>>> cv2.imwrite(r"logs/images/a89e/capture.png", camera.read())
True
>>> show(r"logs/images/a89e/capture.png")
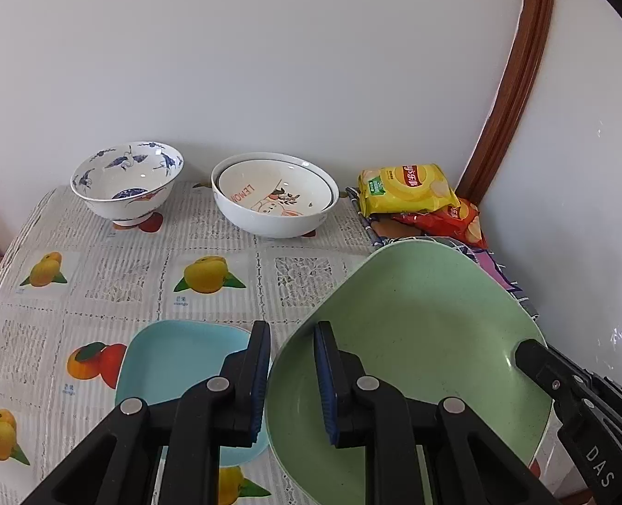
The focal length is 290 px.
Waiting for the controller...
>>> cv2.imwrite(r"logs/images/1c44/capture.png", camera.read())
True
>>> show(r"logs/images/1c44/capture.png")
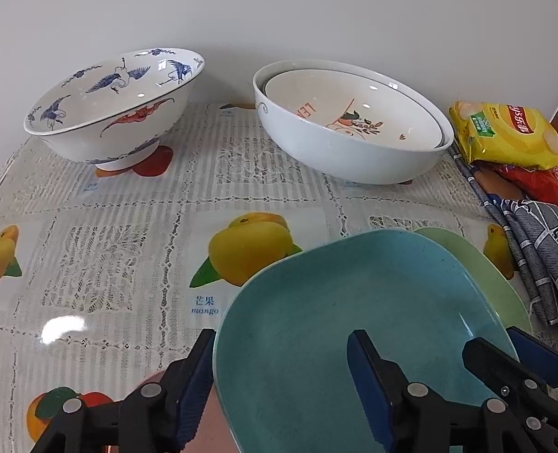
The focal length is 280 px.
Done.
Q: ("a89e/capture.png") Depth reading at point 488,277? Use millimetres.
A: roughly 143 millimeters
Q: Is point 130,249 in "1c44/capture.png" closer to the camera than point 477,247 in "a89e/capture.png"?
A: yes
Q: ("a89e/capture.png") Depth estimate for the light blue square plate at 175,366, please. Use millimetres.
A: roughly 244 millimeters
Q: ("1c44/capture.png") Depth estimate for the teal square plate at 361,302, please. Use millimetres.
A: roughly 140 millimeters
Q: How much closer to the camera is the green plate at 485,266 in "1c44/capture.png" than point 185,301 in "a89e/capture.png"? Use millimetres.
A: 133 millimeters
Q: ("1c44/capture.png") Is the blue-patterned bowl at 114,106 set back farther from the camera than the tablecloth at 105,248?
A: yes
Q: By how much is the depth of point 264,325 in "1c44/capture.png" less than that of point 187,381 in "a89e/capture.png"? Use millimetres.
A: 120 millimeters
